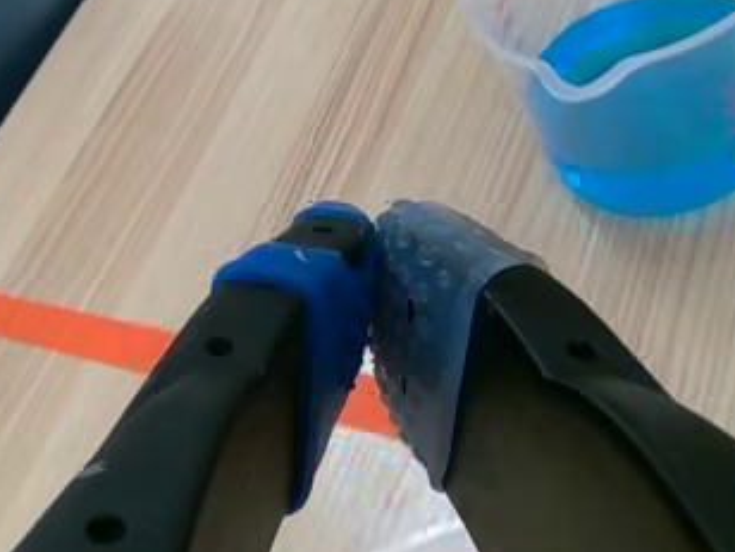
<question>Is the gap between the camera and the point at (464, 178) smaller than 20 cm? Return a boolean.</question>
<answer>false</answer>
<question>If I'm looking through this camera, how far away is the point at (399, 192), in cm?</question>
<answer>36.4</answer>
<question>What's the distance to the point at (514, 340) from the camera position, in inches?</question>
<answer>3.8</answer>
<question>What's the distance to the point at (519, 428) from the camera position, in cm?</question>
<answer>9.7</answer>
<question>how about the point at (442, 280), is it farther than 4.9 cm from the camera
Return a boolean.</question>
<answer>true</answer>
